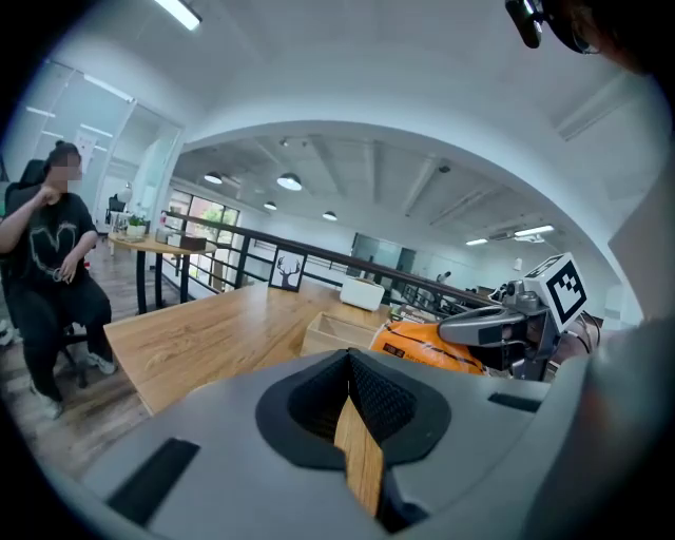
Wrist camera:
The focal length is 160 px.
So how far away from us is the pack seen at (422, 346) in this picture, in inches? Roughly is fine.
7 in
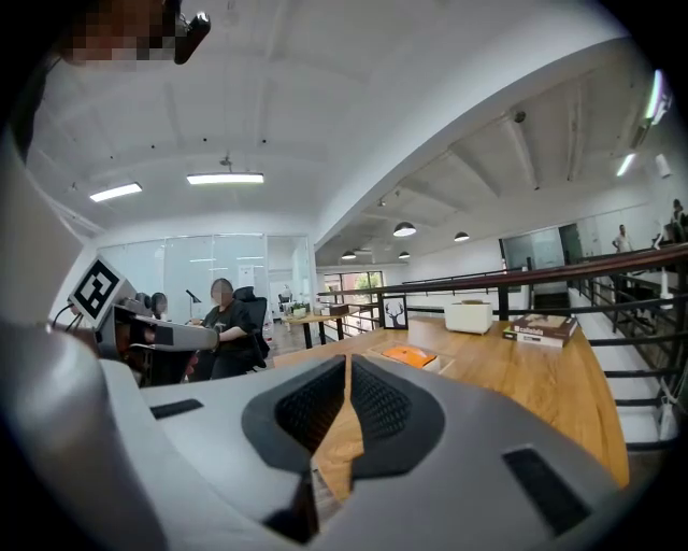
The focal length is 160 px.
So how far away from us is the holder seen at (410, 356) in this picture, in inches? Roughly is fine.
15 in
